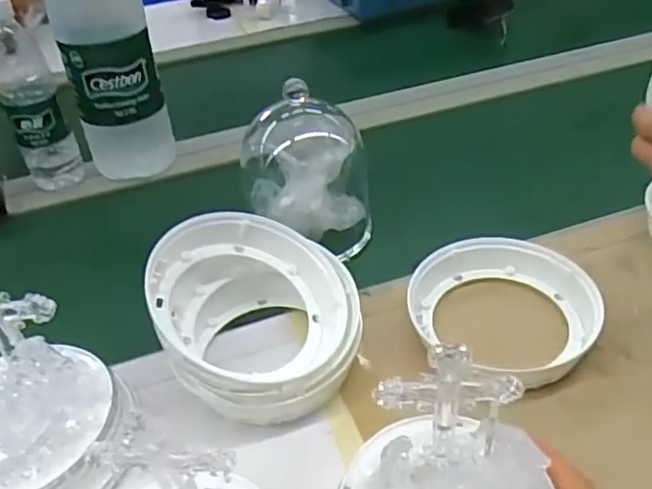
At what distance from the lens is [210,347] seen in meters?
0.552

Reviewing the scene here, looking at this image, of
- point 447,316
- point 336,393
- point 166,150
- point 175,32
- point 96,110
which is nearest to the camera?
point 336,393

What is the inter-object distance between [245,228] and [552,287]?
28.0 cm

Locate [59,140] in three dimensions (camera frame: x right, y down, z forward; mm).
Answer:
(-307, -120, 735)

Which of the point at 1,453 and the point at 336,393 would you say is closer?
the point at 1,453

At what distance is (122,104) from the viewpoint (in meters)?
0.713

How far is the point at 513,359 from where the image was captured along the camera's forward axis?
1.718ft

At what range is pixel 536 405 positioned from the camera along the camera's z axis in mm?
487

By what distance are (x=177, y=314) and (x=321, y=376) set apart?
13.5 centimetres

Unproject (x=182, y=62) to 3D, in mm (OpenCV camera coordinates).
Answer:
(-176, -222, 780)

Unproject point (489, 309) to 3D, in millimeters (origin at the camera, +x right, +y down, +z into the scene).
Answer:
(146, 58, 569)

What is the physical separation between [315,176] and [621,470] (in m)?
0.358

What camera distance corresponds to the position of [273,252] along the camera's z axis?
1.794 ft

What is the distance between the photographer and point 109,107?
0.711m

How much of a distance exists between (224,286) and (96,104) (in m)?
0.285

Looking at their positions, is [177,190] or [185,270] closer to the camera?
[185,270]

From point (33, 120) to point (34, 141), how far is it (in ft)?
0.079

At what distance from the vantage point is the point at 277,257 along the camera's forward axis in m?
0.547

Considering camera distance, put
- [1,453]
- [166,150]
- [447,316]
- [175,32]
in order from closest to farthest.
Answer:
1. [1,453]
2. [447,316]
3. [166,150]
4. [175,32]

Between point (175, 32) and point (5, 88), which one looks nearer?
point (5, 88)

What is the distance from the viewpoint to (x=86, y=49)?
26.73 inches

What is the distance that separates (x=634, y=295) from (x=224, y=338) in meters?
0.368

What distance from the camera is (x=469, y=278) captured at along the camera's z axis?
1.954ft
